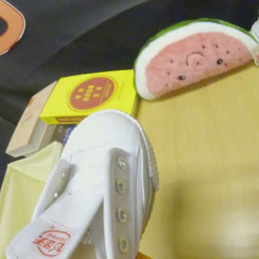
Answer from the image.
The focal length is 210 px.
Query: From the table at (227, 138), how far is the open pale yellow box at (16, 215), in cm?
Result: 43.8cm
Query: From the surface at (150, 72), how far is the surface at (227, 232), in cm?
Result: 35.4cm
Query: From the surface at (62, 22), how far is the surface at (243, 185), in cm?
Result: 71.5cm
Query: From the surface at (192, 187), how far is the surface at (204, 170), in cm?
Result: 3.7cm
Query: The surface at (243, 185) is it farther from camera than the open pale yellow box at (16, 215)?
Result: No
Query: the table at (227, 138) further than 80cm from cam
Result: No
